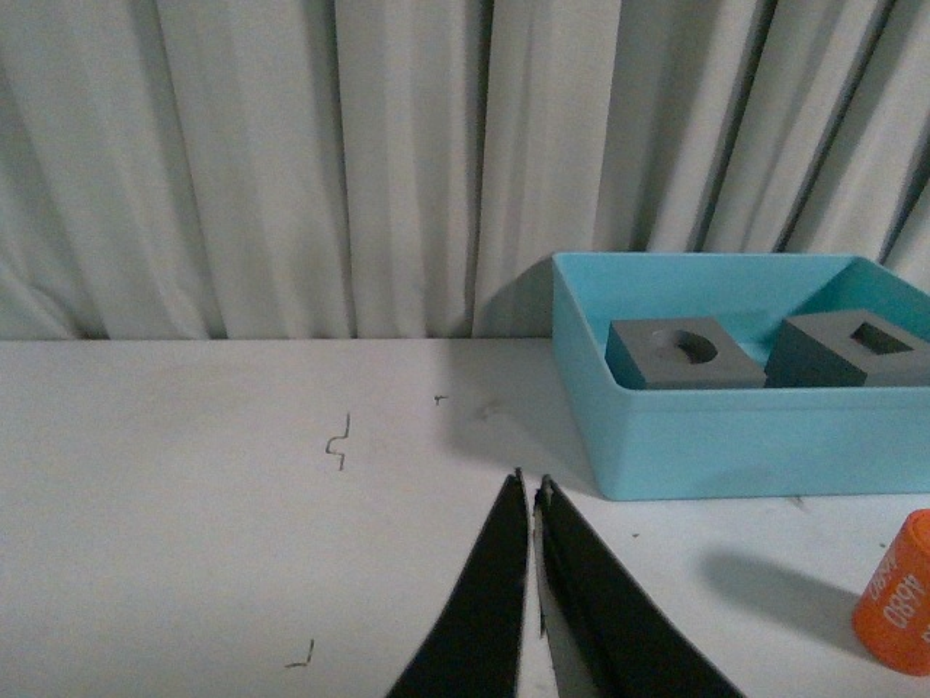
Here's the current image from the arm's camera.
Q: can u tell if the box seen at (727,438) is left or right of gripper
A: Right.
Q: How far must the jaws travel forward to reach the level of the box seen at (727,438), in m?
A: 0.230 meters.
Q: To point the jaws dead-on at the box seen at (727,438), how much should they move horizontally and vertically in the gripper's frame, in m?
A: Right: 0.167 meters, then down: 0.170 meters.
